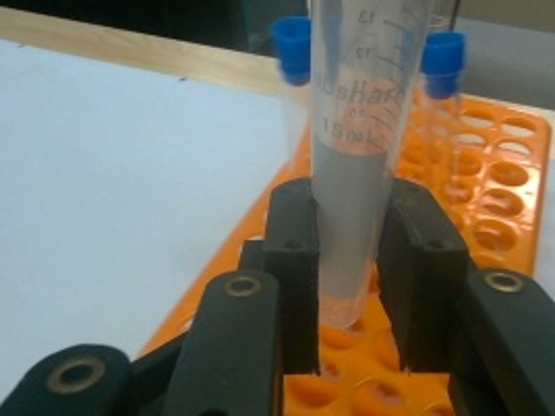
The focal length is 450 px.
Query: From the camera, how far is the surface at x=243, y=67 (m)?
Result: Approximately 0.463 m
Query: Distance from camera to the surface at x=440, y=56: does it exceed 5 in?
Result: Yes
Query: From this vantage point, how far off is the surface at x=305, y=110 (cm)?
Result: Approximately 17.8 cm
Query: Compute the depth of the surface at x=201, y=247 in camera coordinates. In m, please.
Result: Approximately 0.263 m
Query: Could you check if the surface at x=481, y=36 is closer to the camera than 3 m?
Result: Yes
